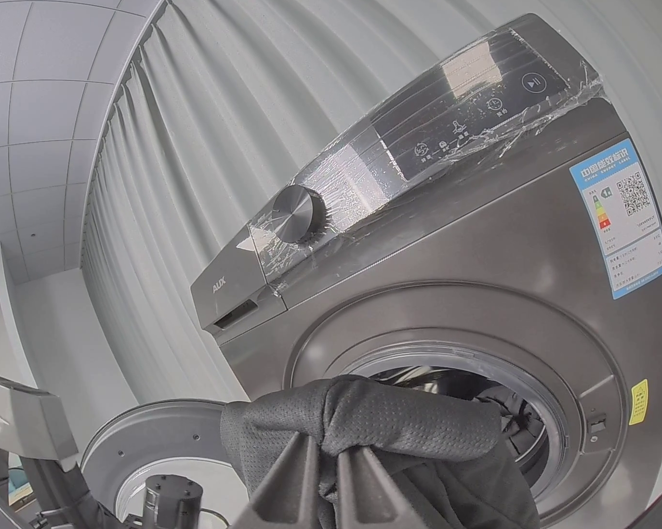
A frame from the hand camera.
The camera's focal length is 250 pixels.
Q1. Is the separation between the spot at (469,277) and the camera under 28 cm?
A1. yes

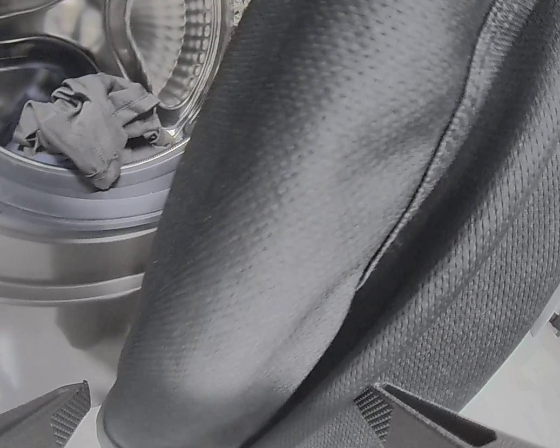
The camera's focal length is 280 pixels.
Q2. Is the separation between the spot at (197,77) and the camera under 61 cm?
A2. yes

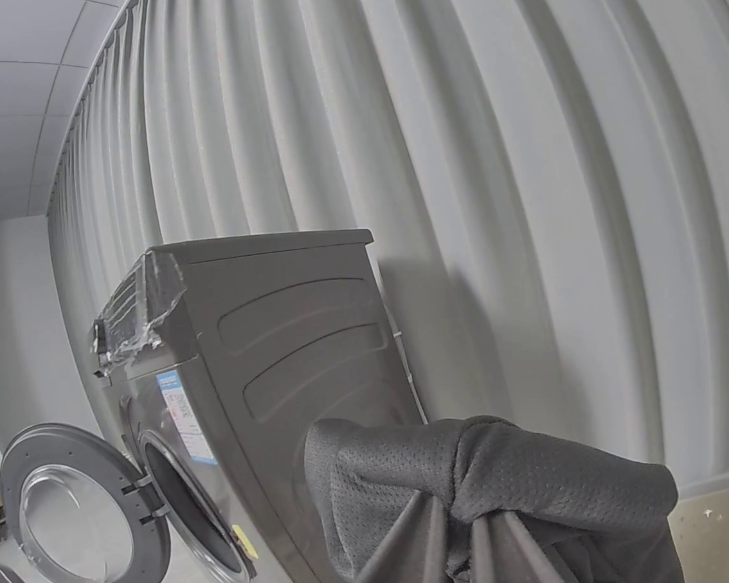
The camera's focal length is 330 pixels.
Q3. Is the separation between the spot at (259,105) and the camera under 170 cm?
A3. yes

